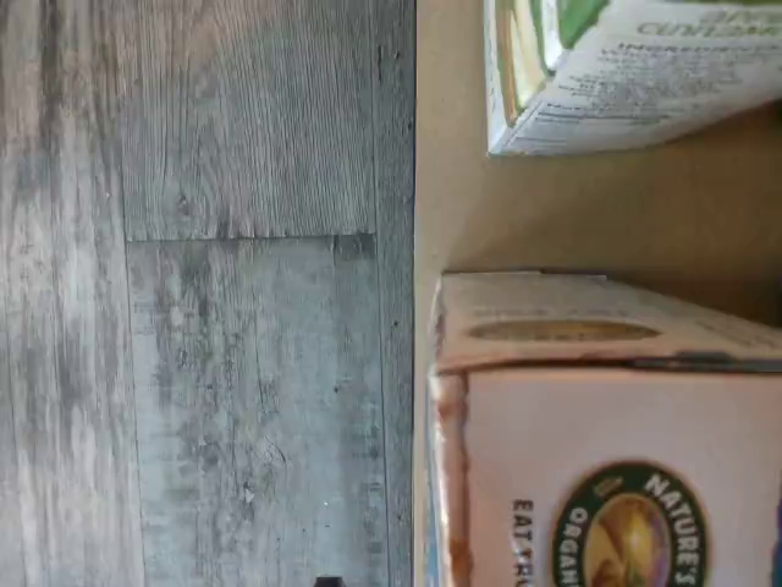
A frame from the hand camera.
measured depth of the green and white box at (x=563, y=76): 5.5in
